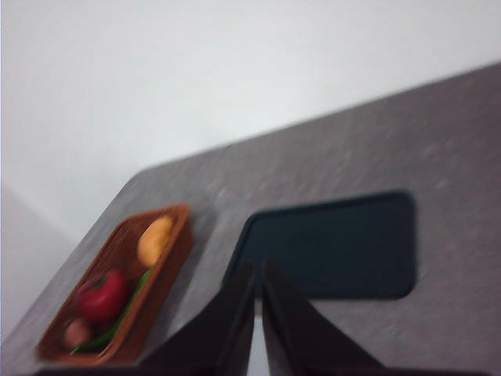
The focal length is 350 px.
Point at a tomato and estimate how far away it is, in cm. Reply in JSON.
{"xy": [102, 298], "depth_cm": 54.9}
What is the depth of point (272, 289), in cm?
9.8
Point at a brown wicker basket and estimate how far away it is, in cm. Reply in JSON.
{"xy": [119, 251], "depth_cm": 68.5}
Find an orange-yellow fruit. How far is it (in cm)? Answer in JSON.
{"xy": [153, 240], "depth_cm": 58.8}
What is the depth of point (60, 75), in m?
0.90
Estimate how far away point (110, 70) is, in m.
0.84
